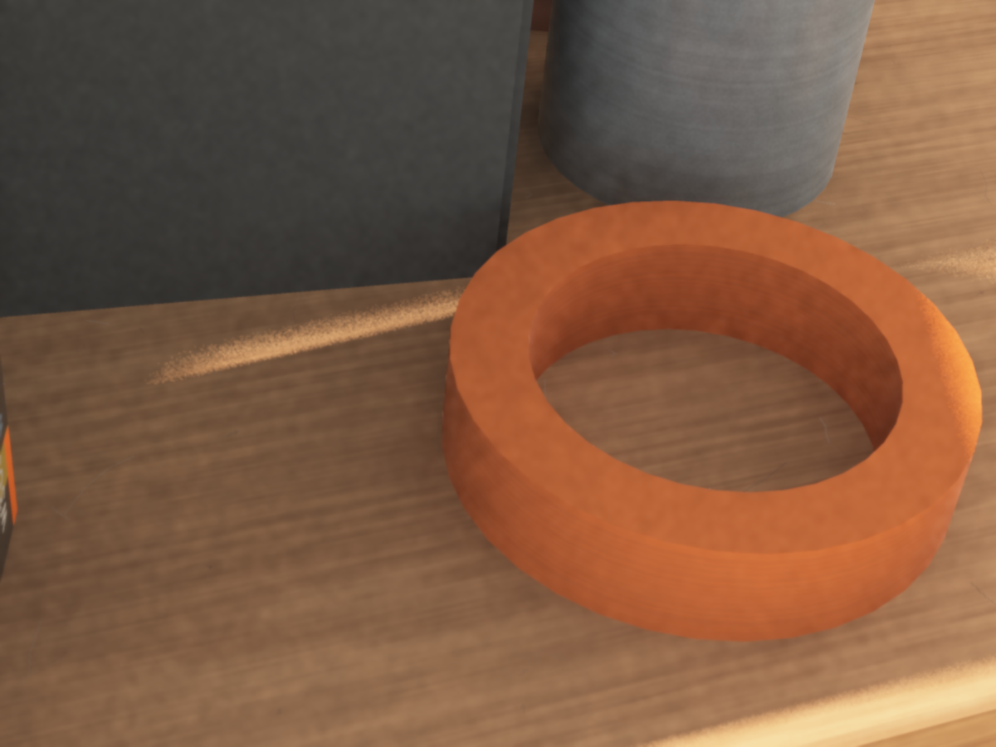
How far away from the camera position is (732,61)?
0.433 m

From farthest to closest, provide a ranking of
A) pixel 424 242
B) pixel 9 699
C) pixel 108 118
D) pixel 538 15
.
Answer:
pixel 538 15, pixel 424 242, pixel 108 118, pixel 9 699

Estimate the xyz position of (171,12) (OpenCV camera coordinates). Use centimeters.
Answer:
(-6.4, -7.1, 37.8)

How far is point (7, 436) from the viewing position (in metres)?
0.359

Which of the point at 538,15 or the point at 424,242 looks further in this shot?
the point at 538,15

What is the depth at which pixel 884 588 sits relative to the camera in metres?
0.371

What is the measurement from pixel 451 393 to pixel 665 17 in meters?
0.106

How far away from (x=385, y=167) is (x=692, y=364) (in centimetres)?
8.0

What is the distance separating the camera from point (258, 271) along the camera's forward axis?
426 millimetres

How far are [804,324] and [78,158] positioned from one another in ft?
0.520

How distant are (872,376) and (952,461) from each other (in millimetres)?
39

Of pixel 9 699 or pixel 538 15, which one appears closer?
pixel 9 699

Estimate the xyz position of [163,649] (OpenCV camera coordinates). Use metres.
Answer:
(-0.061, 0.050, 0.352)

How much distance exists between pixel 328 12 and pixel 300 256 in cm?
6.2

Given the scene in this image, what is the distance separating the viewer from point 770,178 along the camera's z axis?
459 millimetres

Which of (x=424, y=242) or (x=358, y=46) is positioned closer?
(x=358, y=46)

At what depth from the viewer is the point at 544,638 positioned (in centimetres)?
36.2

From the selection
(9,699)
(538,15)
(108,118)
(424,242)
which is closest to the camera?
(9,699)

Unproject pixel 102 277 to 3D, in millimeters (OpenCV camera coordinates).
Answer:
(-85, -21, 417)

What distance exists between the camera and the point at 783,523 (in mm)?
356

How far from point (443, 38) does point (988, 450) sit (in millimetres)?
145

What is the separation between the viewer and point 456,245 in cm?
43.4

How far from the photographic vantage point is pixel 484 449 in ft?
1.212
